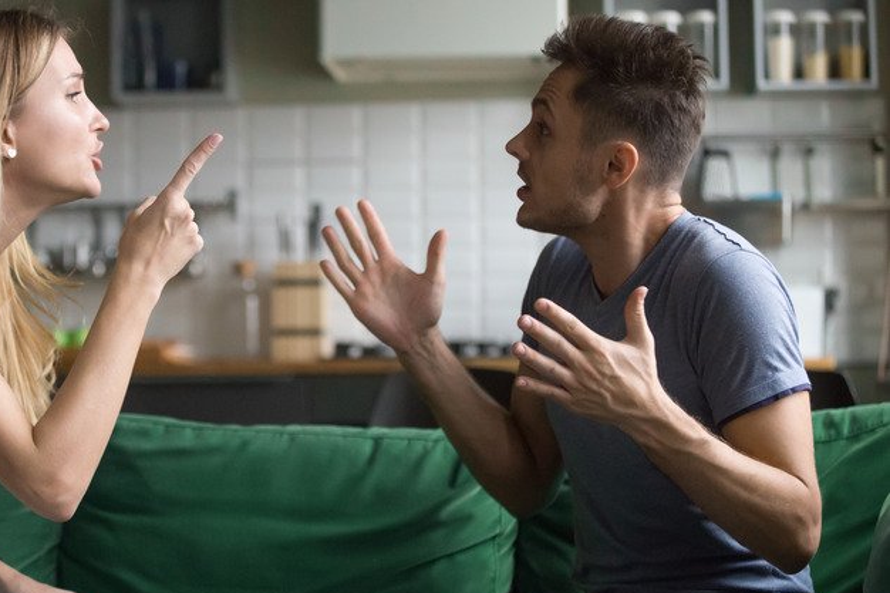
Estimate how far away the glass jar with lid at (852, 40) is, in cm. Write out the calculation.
Opposite edges: (850, 8), (851, 82)
Real size ≈ 29.1 cm
Apparent size = √((851 − 850)² + (82 − 8)²) = 74 px
Focal length ≈ 1060 px
Distance = focal length × real size ÷ apparent size = 1060 × 29.1 ÷ 74 = 416.8 cm
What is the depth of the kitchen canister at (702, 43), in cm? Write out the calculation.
Opposite edges: (711, 9), (711, 76)
Real size ≈ 26.8 cm
Apparent size = 76 − 9 = 67 px
Distance = focal length × real size ÷ apparent size = 1060 × 26.8 ÷ 67 = 424.0 cm
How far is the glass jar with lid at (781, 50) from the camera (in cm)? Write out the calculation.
Opposite edges: (780, 8), (778, 83)
Real size ≈ 29.6 cm
Apparent size = √((780 − 778)² + (83 − 8)²) = 75 px
Distance = focal length × real size ÷ apparent size = 1060 × 29.6 ÷ 75 = 418.3 cm
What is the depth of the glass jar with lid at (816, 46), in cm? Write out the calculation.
Opposite edges: (814, 9), (813, 83)
Real size ≈ 29.4 cm
Apparent size = √((814 − 813)² + (83 − 9)²) = 74 px
Distance = focal length × real size ÷ apparent size = 1060 × 29.4 ÷ 74 = 421.1 cm
